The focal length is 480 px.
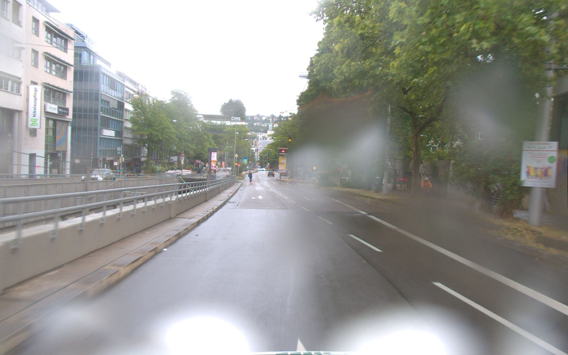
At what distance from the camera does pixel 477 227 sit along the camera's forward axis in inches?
556

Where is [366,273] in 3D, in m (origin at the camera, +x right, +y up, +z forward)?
(1.26, -1.53, 7.72)

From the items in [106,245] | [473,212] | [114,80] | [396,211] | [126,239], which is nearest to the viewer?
[106,245]

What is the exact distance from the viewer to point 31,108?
4629 cm

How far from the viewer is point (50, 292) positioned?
18.3ft

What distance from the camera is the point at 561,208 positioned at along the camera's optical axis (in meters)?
23.1

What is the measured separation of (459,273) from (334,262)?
2118 mm

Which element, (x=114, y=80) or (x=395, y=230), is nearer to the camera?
(x=395, y=230)

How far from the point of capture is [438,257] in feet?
31.0

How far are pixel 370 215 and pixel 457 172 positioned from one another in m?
3.84

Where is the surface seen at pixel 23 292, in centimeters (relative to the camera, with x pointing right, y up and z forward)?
(-302, -128, 544)

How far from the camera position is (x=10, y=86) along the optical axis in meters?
42.9

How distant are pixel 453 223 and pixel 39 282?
12.7 meters

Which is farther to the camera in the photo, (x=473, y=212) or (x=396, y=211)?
(x=396, y=211)

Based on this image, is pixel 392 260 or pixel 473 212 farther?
pixel 473 212

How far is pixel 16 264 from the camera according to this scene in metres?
5.58

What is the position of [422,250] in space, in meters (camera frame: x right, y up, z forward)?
(2.92, -1.58, 10.43)

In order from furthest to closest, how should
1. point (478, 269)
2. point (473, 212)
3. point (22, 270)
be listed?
point (473, 212), point (478, 269), point (22, 270)

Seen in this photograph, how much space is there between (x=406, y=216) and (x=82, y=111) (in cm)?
6225

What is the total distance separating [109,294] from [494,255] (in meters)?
7.41

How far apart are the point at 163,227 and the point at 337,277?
646cm

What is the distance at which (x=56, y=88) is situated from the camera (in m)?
53.5

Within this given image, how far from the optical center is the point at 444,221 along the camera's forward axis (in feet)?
53.8
